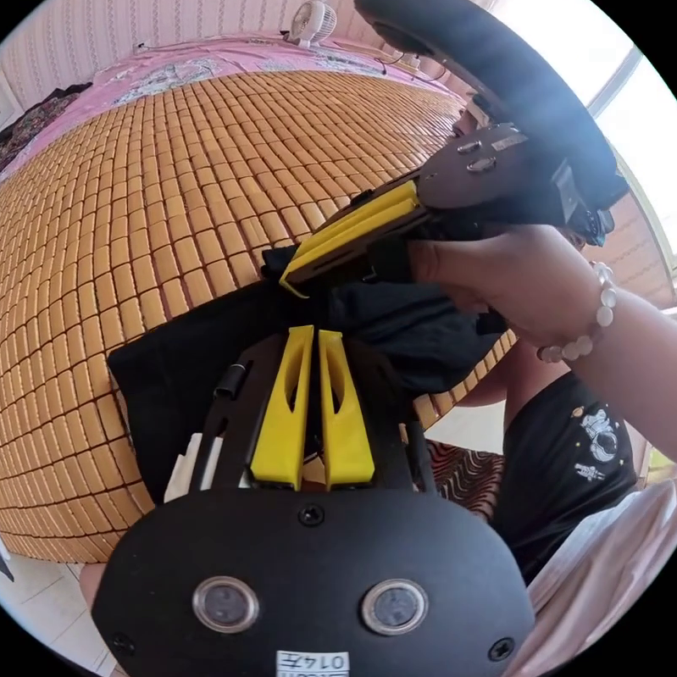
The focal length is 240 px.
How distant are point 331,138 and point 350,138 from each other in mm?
39

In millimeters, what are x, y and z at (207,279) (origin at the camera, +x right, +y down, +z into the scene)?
(-118, -53, 189)

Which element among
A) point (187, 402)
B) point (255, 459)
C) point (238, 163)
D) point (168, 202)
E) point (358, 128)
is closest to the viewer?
point (255, 459)

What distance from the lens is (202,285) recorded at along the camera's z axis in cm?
18.6

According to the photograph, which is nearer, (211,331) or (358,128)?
(211,331)

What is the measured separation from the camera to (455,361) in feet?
0.712

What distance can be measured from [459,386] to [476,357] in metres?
0.036

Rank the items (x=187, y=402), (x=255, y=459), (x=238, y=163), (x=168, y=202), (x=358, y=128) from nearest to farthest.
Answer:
1. (x=255, y=459)
2. (x=187, y=402)
3. (x=168, y=202)
4. (x=238, y=163)
5. (x=358, y=128)

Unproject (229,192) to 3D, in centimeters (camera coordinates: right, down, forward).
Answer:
(-12.1, -16.4, 22.0)

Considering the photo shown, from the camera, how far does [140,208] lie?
185 mm

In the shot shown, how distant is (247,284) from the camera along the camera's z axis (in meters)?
0.199

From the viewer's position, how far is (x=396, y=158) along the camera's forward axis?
1.046 ft

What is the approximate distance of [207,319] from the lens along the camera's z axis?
176 millimetres

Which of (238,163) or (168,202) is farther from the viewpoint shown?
(238,163)

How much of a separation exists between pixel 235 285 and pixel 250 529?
193 mm

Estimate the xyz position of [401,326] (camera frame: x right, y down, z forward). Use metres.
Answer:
(0.057, -0.011, 0.214)

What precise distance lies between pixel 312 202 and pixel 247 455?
0.860 ft

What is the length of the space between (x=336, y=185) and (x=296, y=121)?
0.183 m

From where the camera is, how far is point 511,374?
321 millimetres

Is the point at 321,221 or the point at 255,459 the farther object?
the point at 321,221

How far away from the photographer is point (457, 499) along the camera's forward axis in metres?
0.255

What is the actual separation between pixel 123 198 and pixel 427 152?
50.2 centimetres

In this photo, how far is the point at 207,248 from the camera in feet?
0.640
